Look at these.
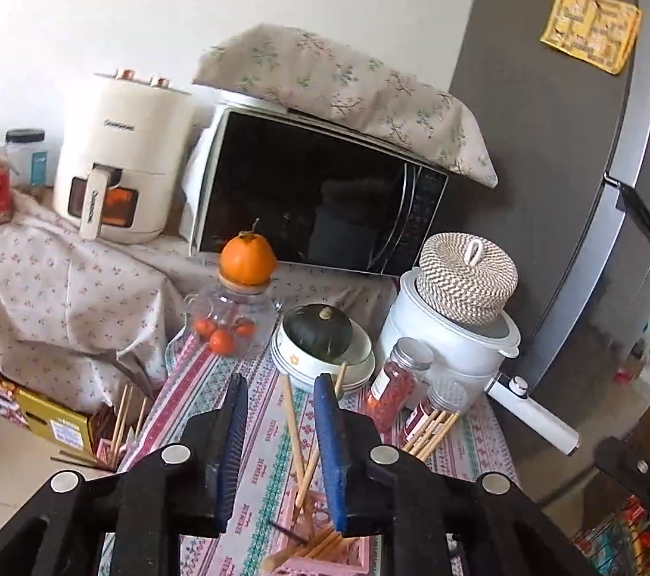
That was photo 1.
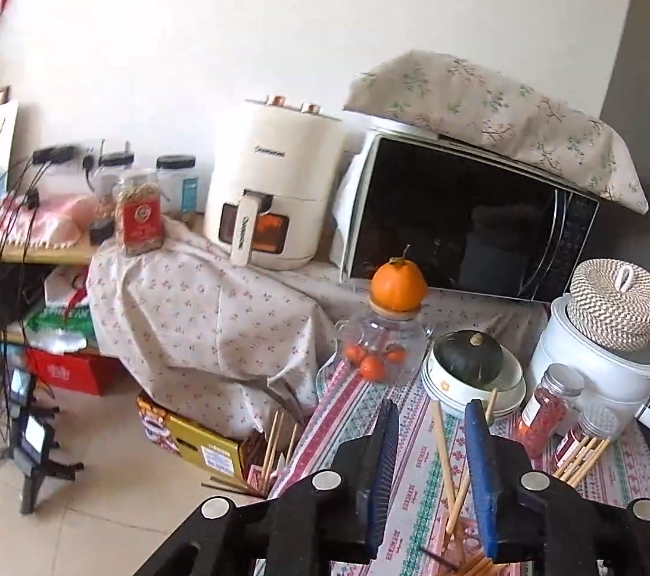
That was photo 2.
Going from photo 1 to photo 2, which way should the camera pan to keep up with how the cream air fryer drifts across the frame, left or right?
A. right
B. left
A
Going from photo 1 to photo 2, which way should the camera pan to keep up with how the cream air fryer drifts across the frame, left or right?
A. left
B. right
B
